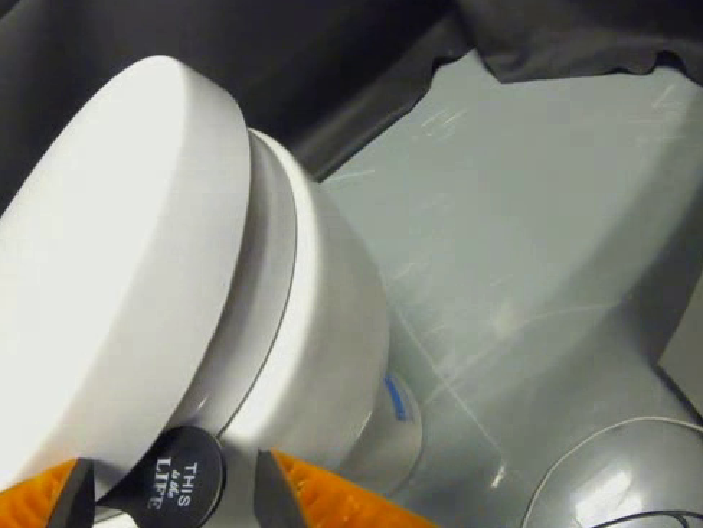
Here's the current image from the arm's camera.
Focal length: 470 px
- Point (43, 521) vs point (349, 87), which is nearer the lens?
- For point (43, 521) versus point (349, 87), closer to the camera is point (43, 521).
- Where along the depth axis is point (402, 166), counting from the camera?
- Point (402, 166) sits 80.1cm from the camera.
- Point (506, 424) vs point (460, 165): is the first one farther from the camera?
- no
